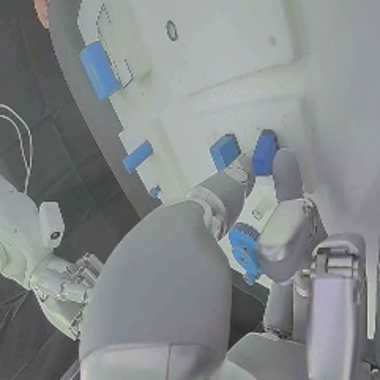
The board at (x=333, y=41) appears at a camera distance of 0.073 m.
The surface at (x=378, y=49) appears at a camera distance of 0.058 m.
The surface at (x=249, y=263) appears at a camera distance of 0.231 m.
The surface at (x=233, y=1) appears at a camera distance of 0.096 m.
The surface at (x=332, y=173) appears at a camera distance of 0.107 m.
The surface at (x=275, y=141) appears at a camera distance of 0.119 m.
